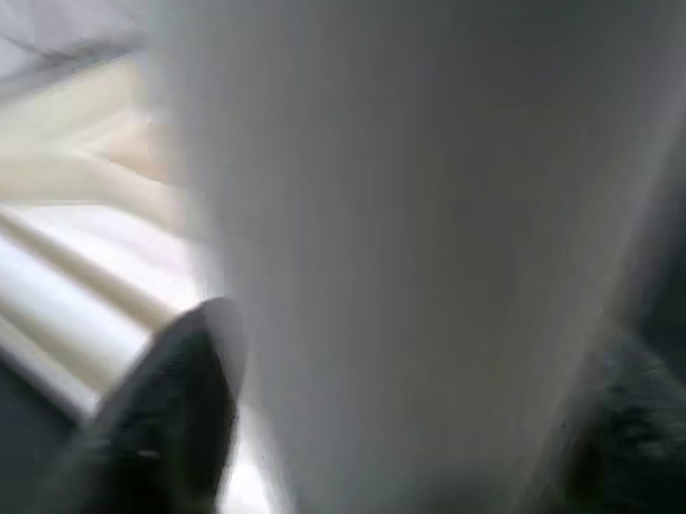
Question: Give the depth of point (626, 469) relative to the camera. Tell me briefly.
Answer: Estimated at 6.2cm.

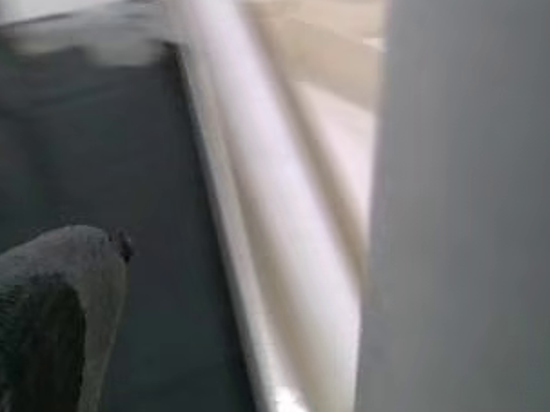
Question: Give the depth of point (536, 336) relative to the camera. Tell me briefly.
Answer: Estimated at 7.9cm.

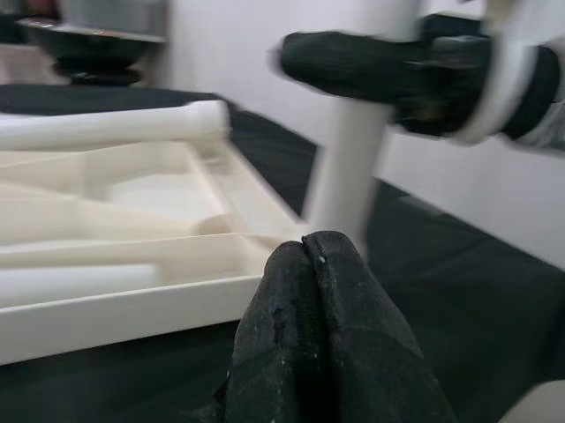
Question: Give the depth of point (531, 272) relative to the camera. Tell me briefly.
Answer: Estimated at 36.1cm.

